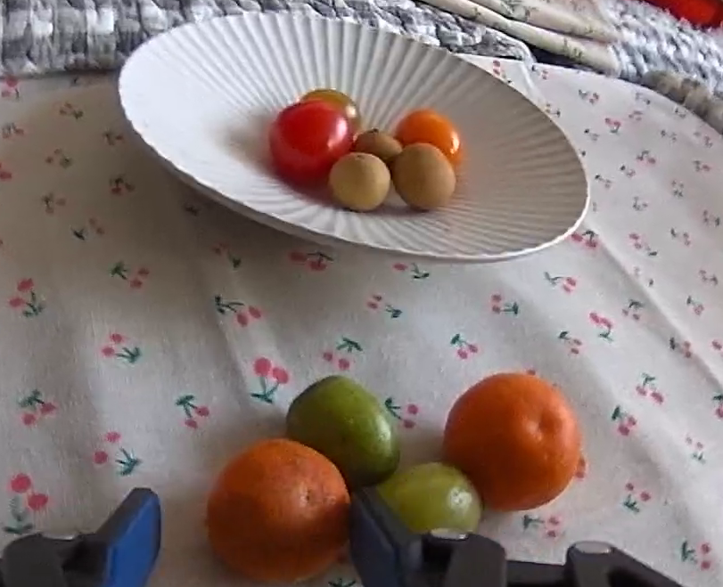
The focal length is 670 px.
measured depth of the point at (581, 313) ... 28.7 cm.
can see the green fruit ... Y.
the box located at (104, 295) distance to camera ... Not in view.
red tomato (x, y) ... (310, 142)
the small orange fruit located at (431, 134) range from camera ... 30.5 cm.
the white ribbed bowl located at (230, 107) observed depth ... 30.8 cm.
